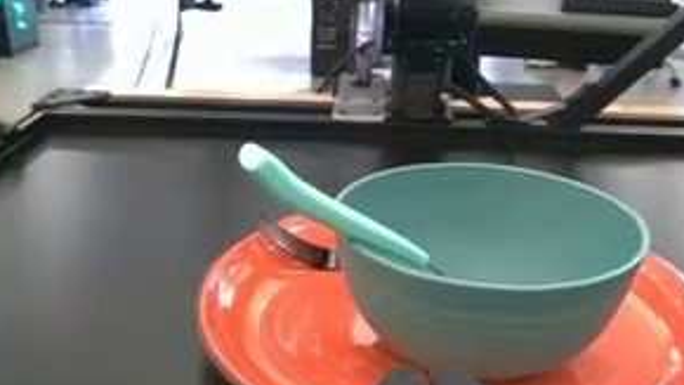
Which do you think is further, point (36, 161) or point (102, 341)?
point (36, 161)

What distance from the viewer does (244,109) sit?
784mm

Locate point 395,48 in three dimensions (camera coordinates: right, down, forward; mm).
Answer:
(49, -130, 719)

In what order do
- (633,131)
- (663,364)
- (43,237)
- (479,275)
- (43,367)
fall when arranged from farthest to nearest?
(633,131) > (43,237) > (479,275) > (43,367) > (663,364)

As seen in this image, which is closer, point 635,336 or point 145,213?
point 635,336

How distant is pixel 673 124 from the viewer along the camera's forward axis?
755 millimetres

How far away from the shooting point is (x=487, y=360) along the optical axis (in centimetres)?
32.5

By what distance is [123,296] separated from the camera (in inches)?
17.59

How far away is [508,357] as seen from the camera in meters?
0.32

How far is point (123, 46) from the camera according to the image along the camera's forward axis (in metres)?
4.42

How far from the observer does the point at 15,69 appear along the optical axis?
3.87m

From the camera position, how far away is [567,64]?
41.25 inches

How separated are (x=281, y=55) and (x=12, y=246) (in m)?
3.33

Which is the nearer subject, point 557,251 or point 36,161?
point 557,251

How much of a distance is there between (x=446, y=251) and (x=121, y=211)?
0.26 m

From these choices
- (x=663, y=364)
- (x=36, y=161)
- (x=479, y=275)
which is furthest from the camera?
(x=36, y=161)

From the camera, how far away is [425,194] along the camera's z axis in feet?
1.38

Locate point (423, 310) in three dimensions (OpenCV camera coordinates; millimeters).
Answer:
(35, 50, 319)

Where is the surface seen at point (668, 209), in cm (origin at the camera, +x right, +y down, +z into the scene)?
(25.0, 1.3, 57.8)

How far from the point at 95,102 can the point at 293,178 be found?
532 millimetres

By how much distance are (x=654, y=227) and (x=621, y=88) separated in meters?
0.20

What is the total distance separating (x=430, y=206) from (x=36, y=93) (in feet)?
11.15

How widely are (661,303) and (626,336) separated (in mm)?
32
